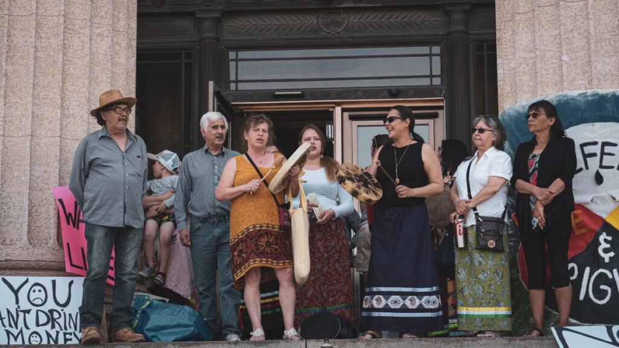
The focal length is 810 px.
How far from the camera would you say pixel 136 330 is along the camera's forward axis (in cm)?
694

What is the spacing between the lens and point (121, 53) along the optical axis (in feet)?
27.9

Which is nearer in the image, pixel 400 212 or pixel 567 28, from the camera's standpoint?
pixel 400 212

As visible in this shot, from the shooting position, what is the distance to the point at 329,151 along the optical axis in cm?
1137

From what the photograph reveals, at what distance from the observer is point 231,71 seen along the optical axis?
1103 centimetres

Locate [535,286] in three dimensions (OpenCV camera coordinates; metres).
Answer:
(1.83, 0.91, 6.57)

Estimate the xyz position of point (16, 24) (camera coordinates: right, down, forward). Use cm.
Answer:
(-296, -151, 817)

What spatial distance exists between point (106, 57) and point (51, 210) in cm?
169

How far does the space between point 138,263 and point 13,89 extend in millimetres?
2180

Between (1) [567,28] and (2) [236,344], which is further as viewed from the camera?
(1) [567,28]

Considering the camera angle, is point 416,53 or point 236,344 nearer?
point 236,344

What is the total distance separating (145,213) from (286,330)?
277 cm

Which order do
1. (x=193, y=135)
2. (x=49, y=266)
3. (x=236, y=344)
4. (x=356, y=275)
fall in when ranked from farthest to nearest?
(x=193, y=135) > (x=356, y=275) > (x=49, y=266) > (x=236, y=344)

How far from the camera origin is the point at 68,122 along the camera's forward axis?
26.4ft

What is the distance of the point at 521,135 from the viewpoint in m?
7.53

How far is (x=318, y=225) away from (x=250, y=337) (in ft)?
3.78

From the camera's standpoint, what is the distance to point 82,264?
24.0 ft

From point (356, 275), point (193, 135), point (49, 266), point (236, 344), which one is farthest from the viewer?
point (193, 135)

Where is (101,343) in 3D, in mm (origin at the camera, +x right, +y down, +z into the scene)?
(-1617, 1321, 6316)

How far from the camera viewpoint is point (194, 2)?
1102 cm

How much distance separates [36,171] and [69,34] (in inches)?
57.8

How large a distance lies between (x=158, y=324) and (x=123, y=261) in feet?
2.05

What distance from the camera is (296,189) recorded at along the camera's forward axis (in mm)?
6738
